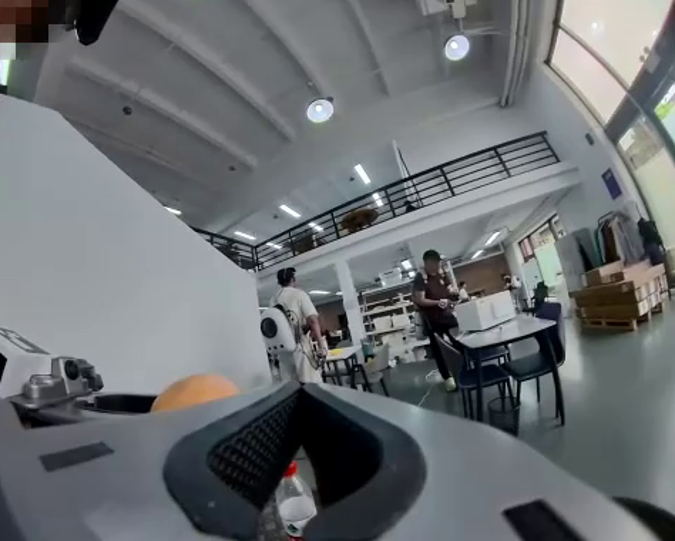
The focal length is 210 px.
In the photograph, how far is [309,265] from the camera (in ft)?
14.78

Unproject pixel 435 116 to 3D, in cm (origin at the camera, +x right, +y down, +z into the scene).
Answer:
(220.2, -331.7, 398.9)

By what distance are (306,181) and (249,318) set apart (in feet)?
12.02

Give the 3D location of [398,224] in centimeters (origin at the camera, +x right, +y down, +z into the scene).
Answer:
(110.4, -83.3, 384.9)

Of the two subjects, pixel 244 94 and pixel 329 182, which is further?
pixel 329 182

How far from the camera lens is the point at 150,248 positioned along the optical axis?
5.312 ft

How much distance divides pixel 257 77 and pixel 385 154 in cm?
367.6

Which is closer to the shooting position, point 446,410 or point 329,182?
point 446,410

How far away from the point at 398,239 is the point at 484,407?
9.597 feet

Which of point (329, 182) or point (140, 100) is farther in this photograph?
point (329, 182)

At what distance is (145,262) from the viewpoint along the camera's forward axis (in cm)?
154.0

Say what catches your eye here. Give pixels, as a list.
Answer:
- bottle (294, 503)

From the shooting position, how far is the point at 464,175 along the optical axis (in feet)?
12.01

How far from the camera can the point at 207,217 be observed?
5.98m

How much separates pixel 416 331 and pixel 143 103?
6.98 metres

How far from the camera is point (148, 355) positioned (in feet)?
4.31

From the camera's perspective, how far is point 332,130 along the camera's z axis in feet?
15.46

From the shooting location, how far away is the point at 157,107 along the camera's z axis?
110.20 inches
